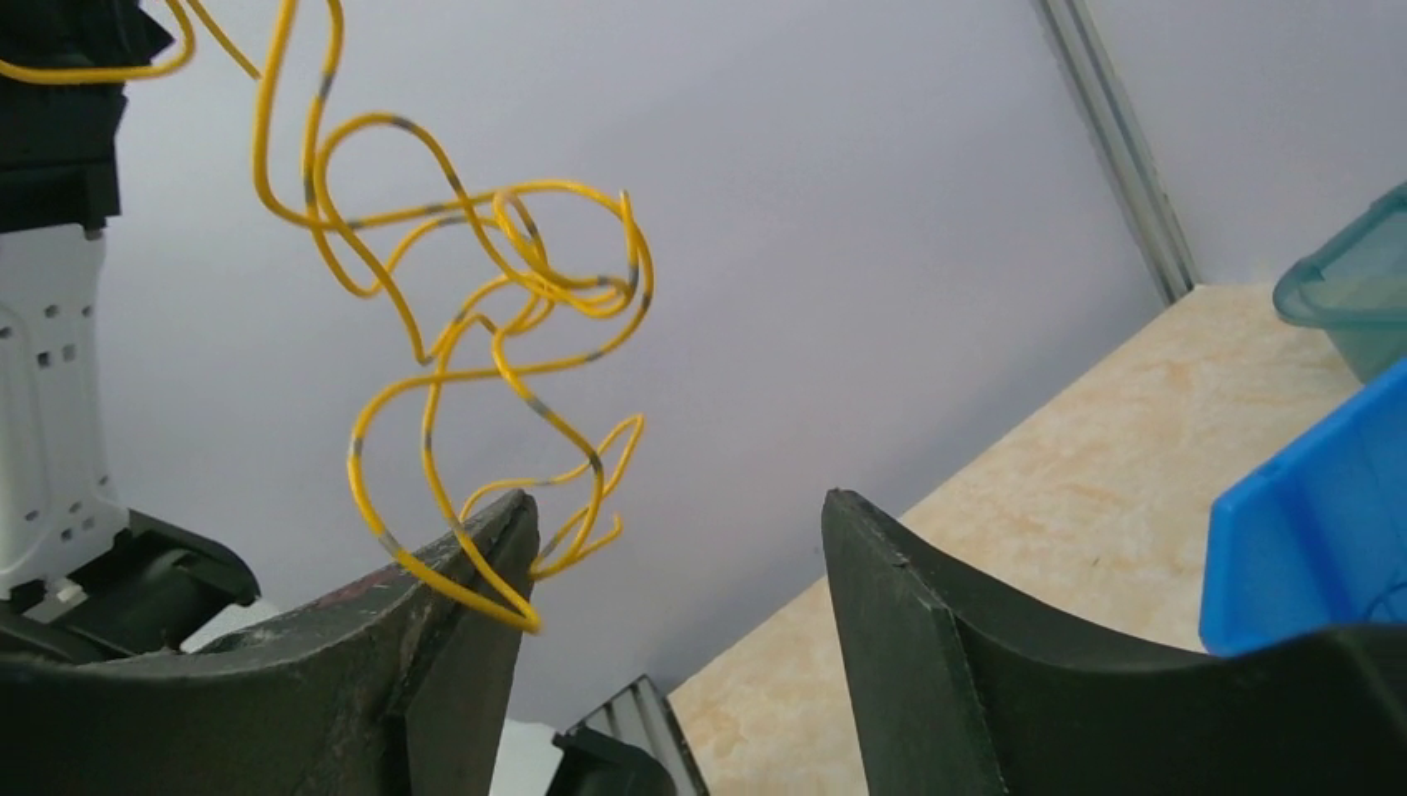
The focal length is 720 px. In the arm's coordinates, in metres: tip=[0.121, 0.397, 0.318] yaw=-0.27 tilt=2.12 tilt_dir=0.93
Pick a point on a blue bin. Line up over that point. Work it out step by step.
Blue bin: pixel (1306, 538)
Where the gripper would land: below the picture
Gap right in the picture ≈ 0.212 m
Gap up in the picture ≈ 0.171 m
Picture right, in the arm's axes = (cos(yaw), sin(yaw)) = (cos(-0.27), sin(-0.27)) = (0.964, -0.267)
Picture up, in the arm's axes = (-sin(yaw), cos(yaw)) = (0.267, 0.964)
Move = gap right × picture right + gap up × picture up = 0.212 × (0.964, -0.267) + 0.171 × (0.267, 0.964) = (0.250, 0.108) m
New position = tip + move = (0.121, 0.397) + (0.250, 0.108) = (0.371, 0.505) m
Distance to move = √(0.250² + 0.108²) = 0.272 m
Lined up before moving (within 0.02 m)? 0.272 ≥ 0.02, so no
